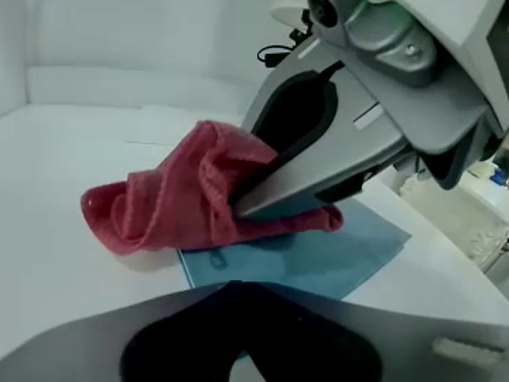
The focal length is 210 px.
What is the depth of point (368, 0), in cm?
7.8
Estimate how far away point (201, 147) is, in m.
0.12
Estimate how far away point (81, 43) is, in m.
0.33
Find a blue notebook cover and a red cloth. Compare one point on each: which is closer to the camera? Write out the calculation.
Blue notebook cover: at (321, 263), depth: about 13.8 cm
Red cloth: at (173, 205), depth: about 11.3 cm
Comparison: 11.3 < 13.8
Answer: red cloth
